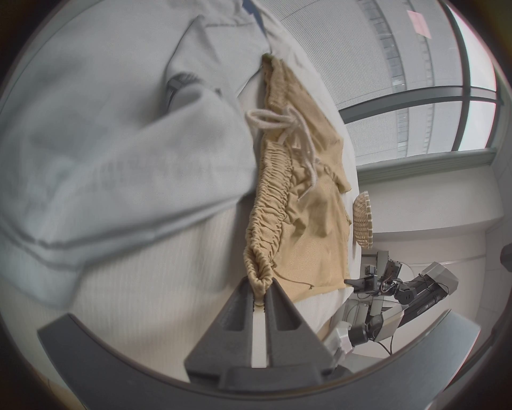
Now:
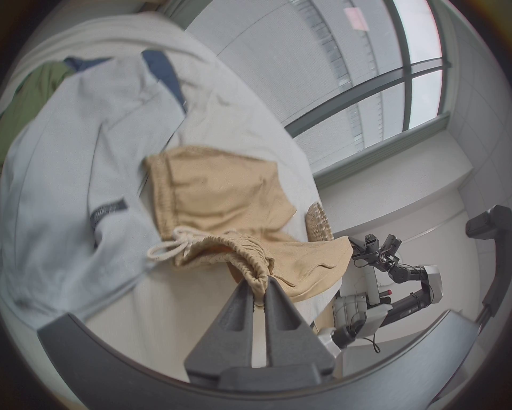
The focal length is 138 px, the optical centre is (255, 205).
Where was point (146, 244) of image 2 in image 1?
[244, 161]
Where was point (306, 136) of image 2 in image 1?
[357, 126]
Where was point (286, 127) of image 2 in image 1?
[339, 111]
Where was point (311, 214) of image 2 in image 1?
[361, 202]
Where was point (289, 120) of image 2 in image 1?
[342, 105]
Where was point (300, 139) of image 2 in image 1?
[349, 128]
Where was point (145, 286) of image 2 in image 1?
[224, 226]
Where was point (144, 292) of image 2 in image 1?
[220, 236]
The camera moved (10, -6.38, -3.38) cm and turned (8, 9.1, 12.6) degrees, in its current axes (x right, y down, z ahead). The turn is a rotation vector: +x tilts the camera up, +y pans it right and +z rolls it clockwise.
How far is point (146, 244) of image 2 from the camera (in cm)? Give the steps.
Same point in image 1: (244, 161)
Lens distortion: too large to triangulate
Depth ≈ 13.6 cm
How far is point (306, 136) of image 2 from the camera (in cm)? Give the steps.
Same point in image 1: (357, 126)
Lens distortion: too large to triangulate
Depth ≈ 139.8 cm
